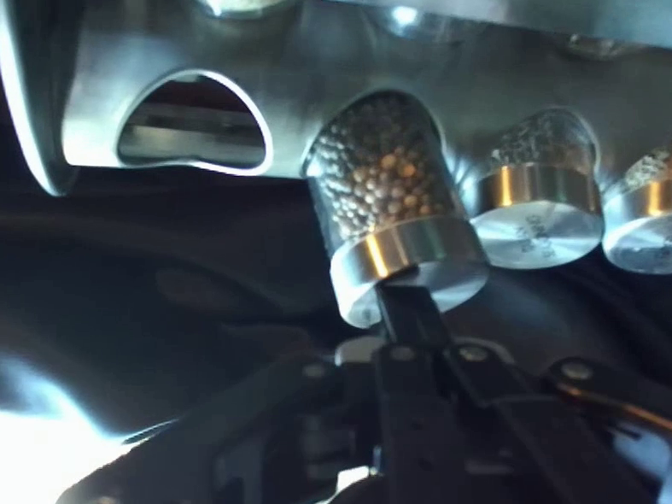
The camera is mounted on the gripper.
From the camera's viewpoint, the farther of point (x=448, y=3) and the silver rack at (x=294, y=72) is the silver rack at (x=294, y=72).
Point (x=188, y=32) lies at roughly 15.7 cm from the camera.
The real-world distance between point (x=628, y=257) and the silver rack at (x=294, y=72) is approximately 12.9 cm.
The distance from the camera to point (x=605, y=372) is 12.4 cm.
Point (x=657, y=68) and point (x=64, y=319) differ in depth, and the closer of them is point (x=657, y=68).
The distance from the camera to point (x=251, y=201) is 38.9 cm.
